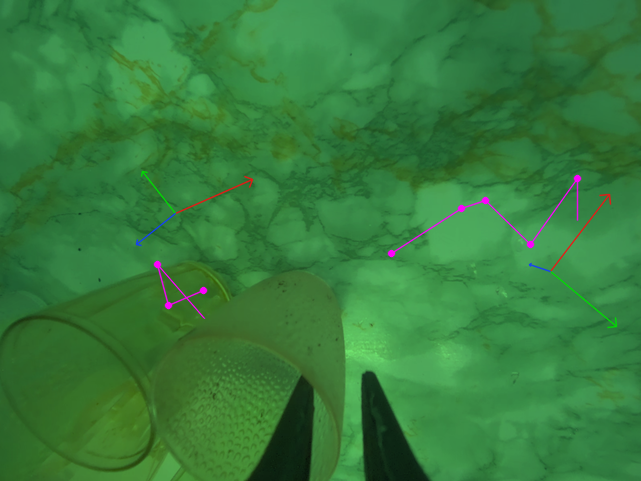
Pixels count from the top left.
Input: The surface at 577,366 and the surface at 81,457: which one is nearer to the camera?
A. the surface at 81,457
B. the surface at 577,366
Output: A
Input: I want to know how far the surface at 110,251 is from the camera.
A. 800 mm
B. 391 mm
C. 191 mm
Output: C
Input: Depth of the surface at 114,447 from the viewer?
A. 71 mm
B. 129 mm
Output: B
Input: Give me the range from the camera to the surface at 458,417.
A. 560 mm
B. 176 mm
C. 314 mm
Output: B
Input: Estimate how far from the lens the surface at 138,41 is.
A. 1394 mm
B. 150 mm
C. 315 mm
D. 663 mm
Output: B
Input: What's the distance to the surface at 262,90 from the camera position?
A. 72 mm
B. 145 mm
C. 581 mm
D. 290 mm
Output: B
